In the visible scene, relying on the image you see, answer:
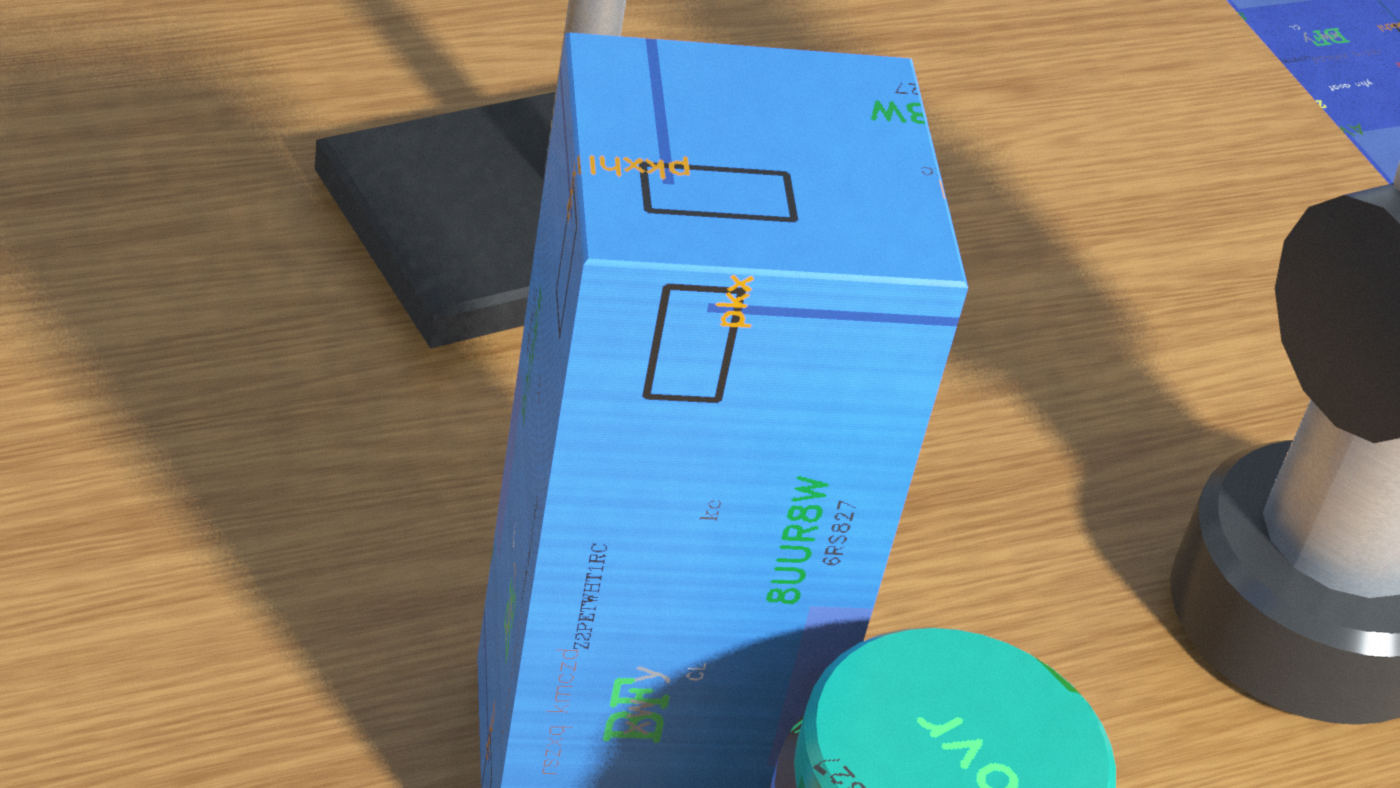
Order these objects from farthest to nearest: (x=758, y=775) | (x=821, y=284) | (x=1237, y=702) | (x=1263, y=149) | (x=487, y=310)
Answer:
(x=1263, y=149) > (x=487, y=310) > (x=1237, y=702) > (x=758, y=775) > (x=821, y=284)

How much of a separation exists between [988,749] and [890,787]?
23 mm

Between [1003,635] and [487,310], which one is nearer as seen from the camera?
[1003,635]

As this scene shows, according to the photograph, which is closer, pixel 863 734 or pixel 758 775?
pixel 863 734

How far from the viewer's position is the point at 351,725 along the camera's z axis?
23.99 inches

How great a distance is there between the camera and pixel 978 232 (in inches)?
31.01

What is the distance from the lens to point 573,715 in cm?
53.8

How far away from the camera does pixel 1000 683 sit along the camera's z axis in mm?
505

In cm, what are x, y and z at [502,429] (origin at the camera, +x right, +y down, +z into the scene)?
(-5.4, 1.0, 69.1)

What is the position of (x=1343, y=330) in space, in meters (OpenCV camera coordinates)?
(0.152, -0.015, 0.597)

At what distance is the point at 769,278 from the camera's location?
1.501 feet

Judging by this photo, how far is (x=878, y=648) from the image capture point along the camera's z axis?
506 millimetres

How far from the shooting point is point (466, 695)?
0.62m

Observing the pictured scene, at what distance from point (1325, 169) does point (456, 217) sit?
0.985 feet

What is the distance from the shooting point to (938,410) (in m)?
0.72

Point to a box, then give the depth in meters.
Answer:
(709, 406), 0.478 meters

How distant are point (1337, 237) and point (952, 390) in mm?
163

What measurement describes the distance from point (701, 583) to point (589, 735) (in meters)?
0.05
